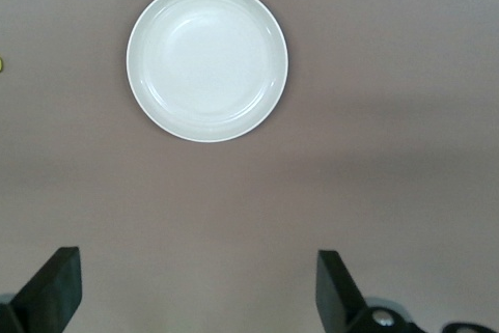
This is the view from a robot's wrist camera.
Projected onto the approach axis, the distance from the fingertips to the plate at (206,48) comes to 35.6 cm.
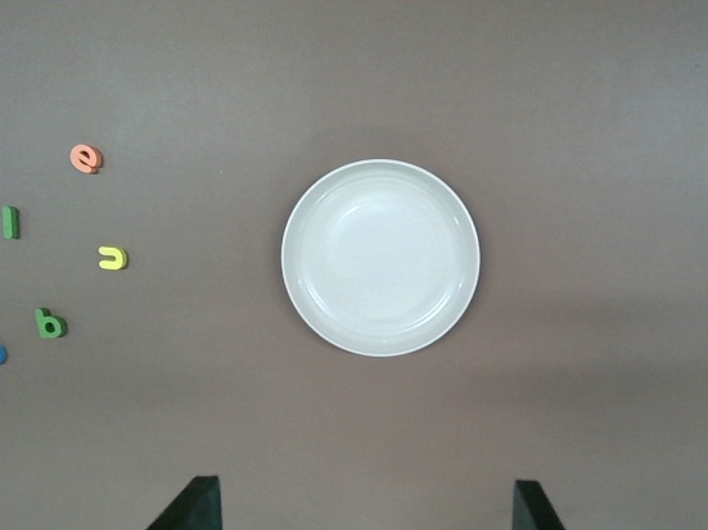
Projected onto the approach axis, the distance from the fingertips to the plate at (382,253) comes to 36.0 cm.
